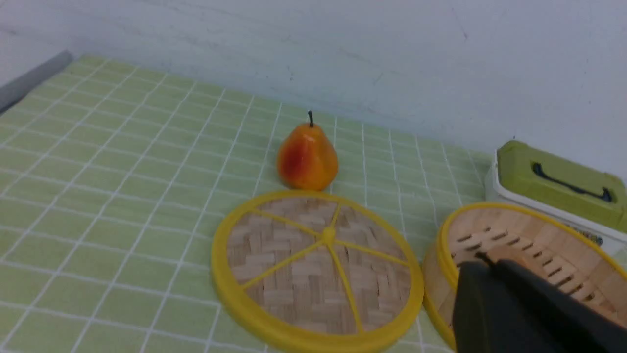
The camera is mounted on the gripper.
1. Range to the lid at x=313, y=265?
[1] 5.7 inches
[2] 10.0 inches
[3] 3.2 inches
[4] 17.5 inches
4
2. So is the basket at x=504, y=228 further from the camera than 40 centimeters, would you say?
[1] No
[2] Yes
2
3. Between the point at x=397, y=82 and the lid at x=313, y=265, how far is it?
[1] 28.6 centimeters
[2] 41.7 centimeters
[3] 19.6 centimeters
2
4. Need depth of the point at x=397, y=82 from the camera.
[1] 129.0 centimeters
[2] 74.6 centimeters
2
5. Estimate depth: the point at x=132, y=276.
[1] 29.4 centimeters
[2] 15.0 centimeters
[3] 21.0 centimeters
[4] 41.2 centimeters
4
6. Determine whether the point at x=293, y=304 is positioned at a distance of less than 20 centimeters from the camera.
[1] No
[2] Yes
1
